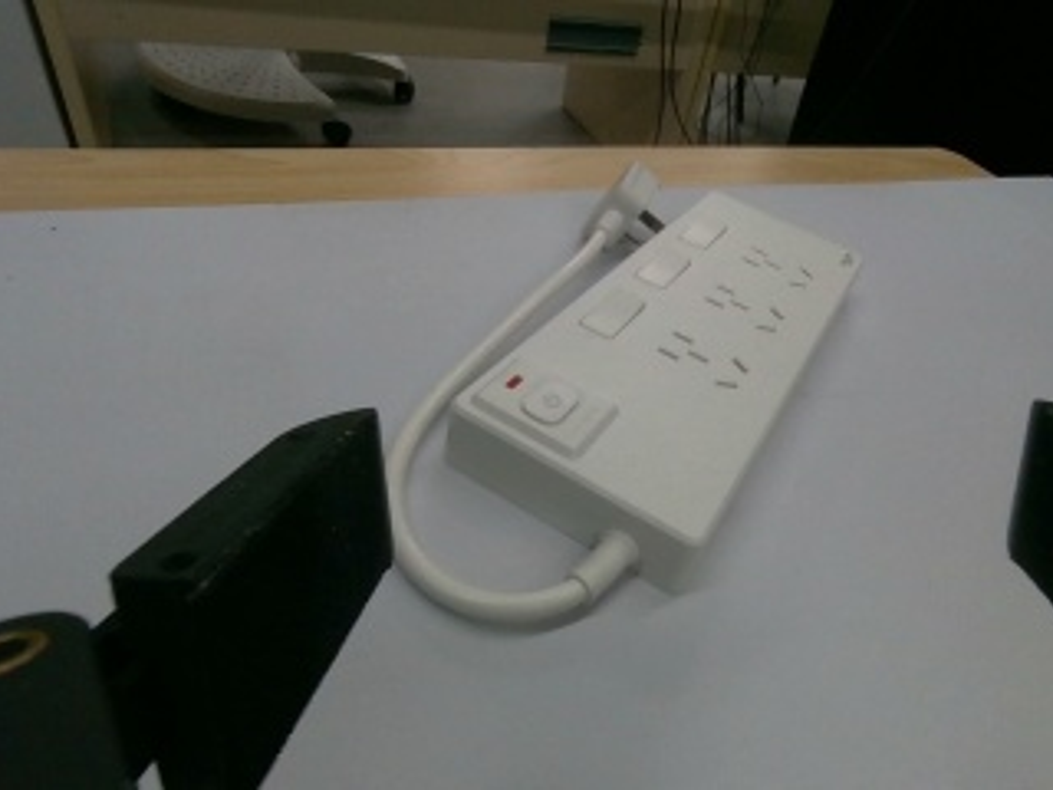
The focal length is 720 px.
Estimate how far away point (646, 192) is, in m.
0.334
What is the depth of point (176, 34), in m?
1.134
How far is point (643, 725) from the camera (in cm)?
17.9
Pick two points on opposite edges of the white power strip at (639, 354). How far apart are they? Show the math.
Real size ≈ 8.3 cm
Edges: (564, 312), (768, 426)
Apparent size = √((768 − 564)² + (426 − 312)²) = 234 px
